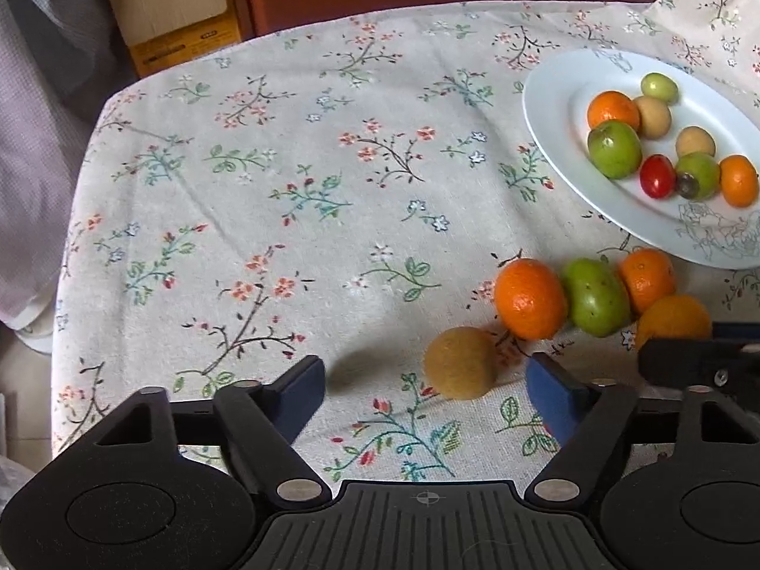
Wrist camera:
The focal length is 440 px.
Suppose the left side of the image were blacked out. Would the red tomato near (658, 177) be hidden? no
Copying the photo's arrangement of the red tomato near (658, 177) and the tan kiwi-like fruit near (459, 363) onto a shelf, which side would the red tomato near (658, 177) occupy, right or left? right
If every pixel's y were replaced by height minus y, which side would the cardboard box near (175, 16) land on, right or left? left
